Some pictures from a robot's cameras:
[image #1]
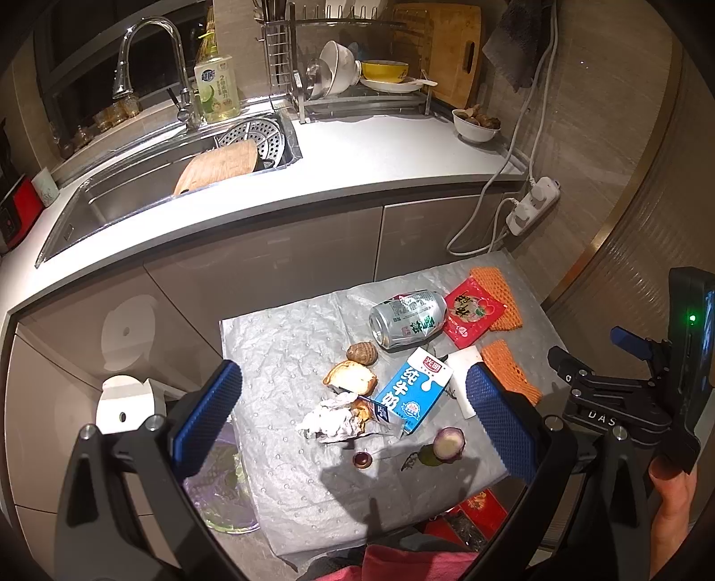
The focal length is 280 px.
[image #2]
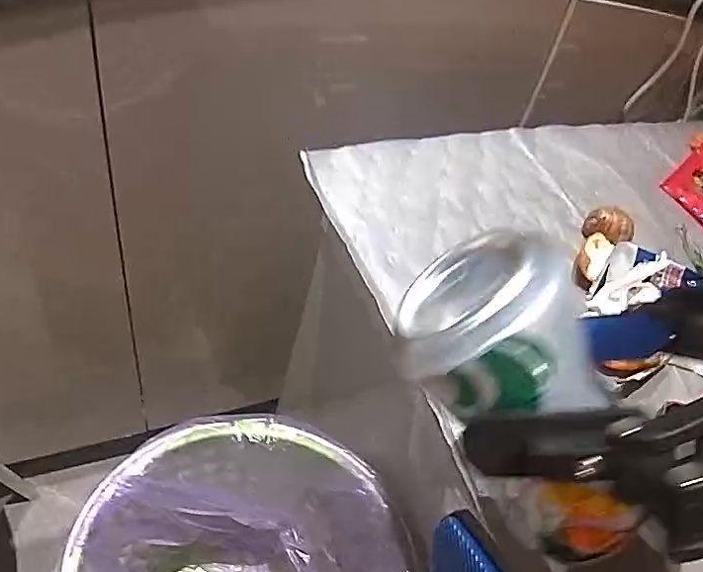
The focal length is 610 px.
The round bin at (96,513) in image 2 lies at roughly 392 mm from the camera.
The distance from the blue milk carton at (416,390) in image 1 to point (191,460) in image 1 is 310 mm.
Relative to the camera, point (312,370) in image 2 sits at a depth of 602 mm.
